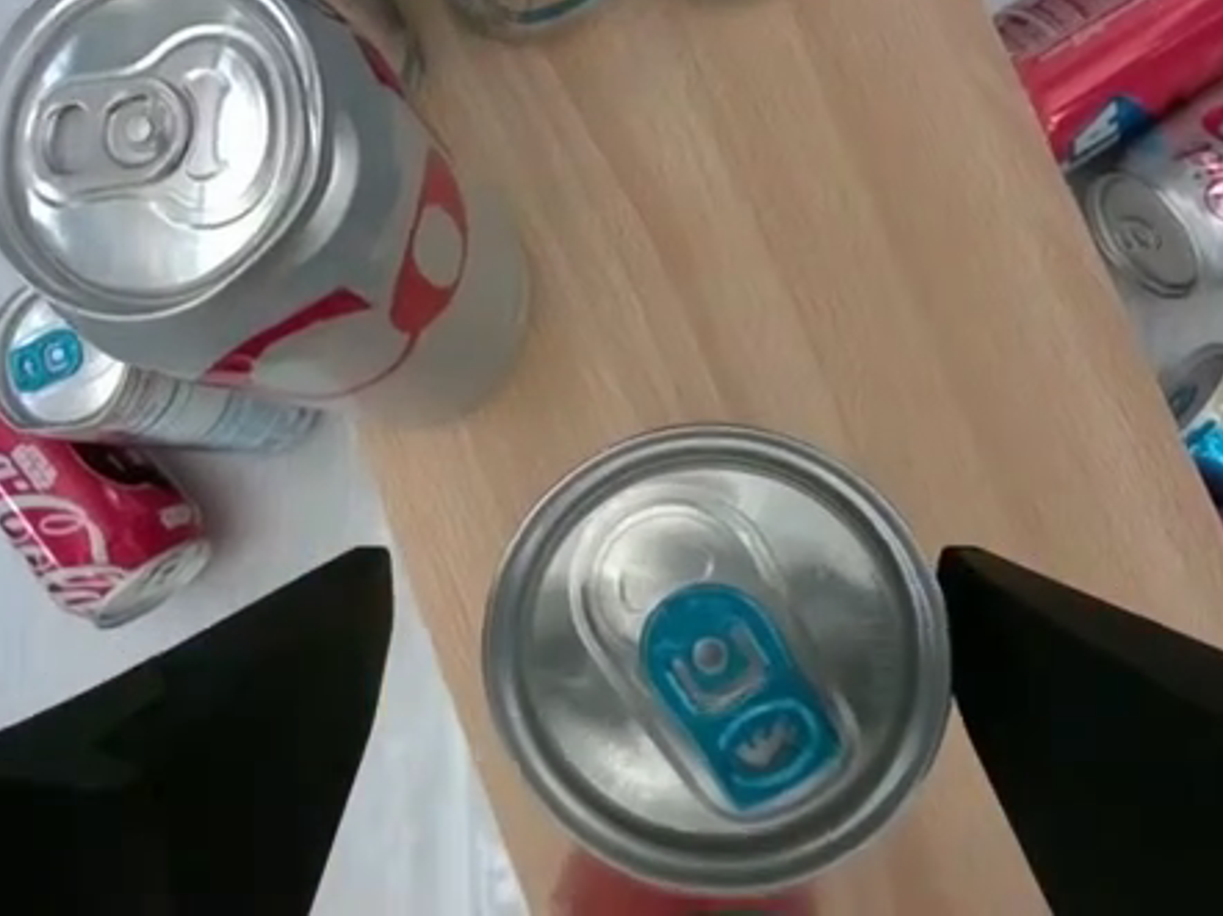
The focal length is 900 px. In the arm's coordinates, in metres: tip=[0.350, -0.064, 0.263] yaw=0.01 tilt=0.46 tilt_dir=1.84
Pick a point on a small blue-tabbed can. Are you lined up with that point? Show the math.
Small blue-tabbed can: pixel (95, 394)
Spot straight below the gripper: (654, 582)
Gap right in the image ≈ -0.176 m
Gap up in the image ≈ 0.044 m
Image right, in the arm's axes = (cos(yaw), sin(yaw)) = (cos(0.01), sin(0.01)) = (1.000, 0.010)
Image up, in the arm's axes = (-sin(yaw), cos(yaw)) = (-0.010, 1.000)
Move = gap right * image right + gap up * image up = -0.176 * (1.000, 0.010) + 0.044 * (-0.010, 1.000) = (-0.176, 0.042) m
Goal = tip + move = (0.350, -0.064) + (-0.176, 0.042) = (0.174, -0.022) m
Distance to move = sqrt((-0.176)^2 + 0.042^2) = 0.181 m
Lined up (within 0.02 m)? 0.181 >= 0.02, so no
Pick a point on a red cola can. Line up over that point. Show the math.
Red cola can: pixel (53, 485)
Spot straight below the gripper: (654, 582)
Gap right in the image ≈ -0.242 m
Gap up in the image ≈ 0.018 m
Image right, in the arm's axes = (cos(yaw), sin(yaw)) = (cos(0.01), sin(0.01)) = (1.000, 0.010)
Image up, in the arm's axes = (-sin(yaw), cos(yaw)) = (-0.010, 1.000)
Move = gap right * image right + gap up * image up = -0.242 * (1.000, 0.010) + 0.018 * (-0.010, 1.000) = (-0.242, 0.016) m
Goal = tip + move = (0.350, -0.064) + (-0.242, 0.016) = (0.108, -0.048) m
Distance to move = sqrt((-0.242)^2 + 0.016^2) = 0.243 m
Lined up already (within 0.02 m)? 0.243 >= 0.02, so no
